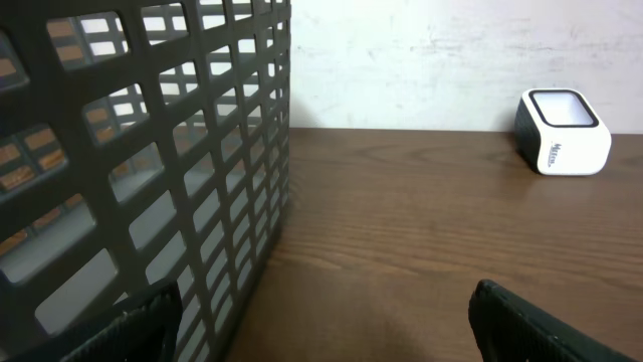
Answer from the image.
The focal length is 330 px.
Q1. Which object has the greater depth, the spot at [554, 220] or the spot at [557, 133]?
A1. the spot at [557, 133]

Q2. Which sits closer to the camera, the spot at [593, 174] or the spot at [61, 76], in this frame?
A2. the spot at [61, 76]

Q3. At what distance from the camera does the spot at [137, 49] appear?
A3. 10.8 cm

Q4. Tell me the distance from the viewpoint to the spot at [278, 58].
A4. 25.4 cm

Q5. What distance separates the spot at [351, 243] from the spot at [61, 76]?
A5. 30.1 cm

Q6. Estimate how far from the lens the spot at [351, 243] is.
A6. 35.3 cm

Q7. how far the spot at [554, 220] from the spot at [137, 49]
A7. 42.7 cm

